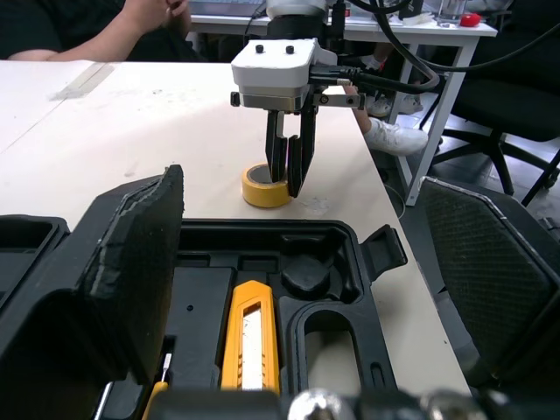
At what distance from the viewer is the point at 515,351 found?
0.063 m

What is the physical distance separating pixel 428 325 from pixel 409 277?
0.036 meters

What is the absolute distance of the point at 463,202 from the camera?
7.8cm

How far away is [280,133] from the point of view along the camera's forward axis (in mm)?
282

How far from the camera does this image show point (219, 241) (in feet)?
0.761

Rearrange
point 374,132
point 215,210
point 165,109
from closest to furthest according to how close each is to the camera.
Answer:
point 215,210
point 165,109
point 374,132

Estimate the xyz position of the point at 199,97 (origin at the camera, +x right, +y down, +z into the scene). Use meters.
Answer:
(-0.117, -0.163, 0.505)

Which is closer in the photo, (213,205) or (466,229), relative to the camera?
(466,229)

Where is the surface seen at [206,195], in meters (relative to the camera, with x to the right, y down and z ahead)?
(-0.064, -0.012, 0.301)

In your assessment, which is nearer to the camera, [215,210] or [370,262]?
[370,262]

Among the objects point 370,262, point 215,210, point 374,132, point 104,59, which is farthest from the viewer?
point 374,132

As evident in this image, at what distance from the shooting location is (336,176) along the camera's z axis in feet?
1.101

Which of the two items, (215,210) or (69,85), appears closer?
(215,210)

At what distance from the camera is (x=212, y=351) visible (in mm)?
167

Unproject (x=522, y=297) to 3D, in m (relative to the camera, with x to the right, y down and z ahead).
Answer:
(0.043, 0.016, 0.061)

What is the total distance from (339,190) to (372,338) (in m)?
0.166

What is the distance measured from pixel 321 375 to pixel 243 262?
3.49 inches

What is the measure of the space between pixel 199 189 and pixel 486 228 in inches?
10.47

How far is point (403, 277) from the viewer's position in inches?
9.02

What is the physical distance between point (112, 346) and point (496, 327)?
7.3cm

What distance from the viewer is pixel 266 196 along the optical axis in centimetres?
28.2

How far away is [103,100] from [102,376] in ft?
1.684

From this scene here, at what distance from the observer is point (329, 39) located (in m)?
0.262
